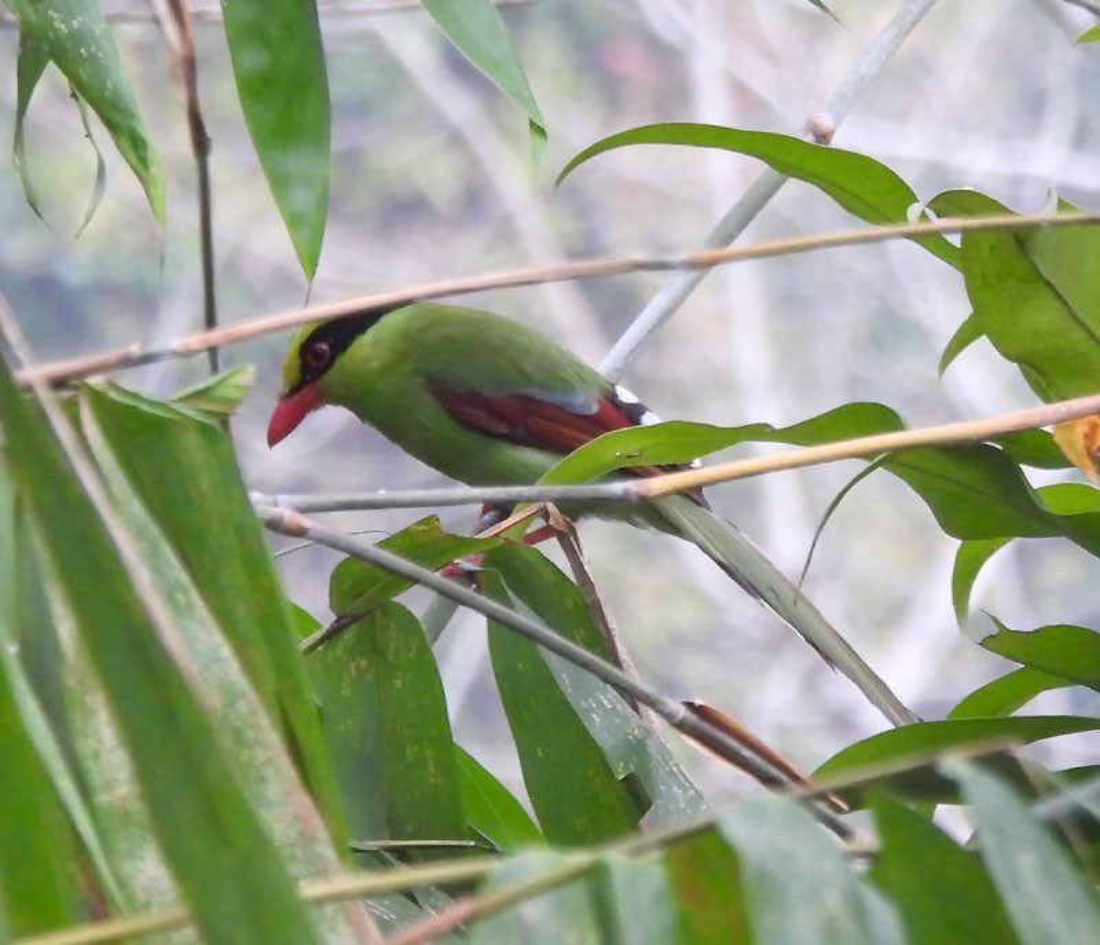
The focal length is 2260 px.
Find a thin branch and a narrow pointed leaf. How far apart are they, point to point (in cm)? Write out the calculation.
Thin branch: at (556, 647), depth ≈ 98.2 cm
Narrow pointed leaf: at (219, 550), depth ≈ 87.0 cm
Offset across the image ≈ 13.8 cm
Depth offset = 98.2 - 87.0 = 11.2 cm
Distance = sqrt(offset across the image^2 + depth offset^2) = sqrt(13.8^2 + 11.2^2) = 17.8 cm
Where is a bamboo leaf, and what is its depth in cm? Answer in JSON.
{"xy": [799, 164], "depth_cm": 111.6}
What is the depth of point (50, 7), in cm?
100.2
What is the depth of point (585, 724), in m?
1.08
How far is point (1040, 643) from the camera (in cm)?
105.9
